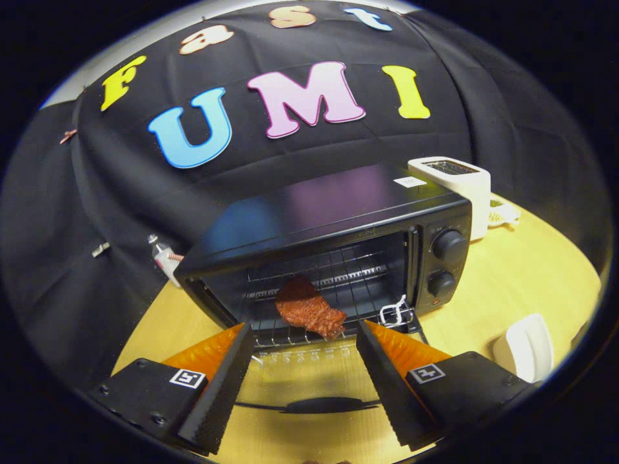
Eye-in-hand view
- pixel (211,127) z-depth (millimeters): 593
- camera proximity the oven door at pixel (308,380) vs pixel (181,130): oven door at pixel (308,380)
- the white pop-up toaster at pixel (460,187) distance from viewpoint (millimeters): 286
- pixel (138,164) or the toaster oven at pixel (333,245) farther away: pixel (138,164)
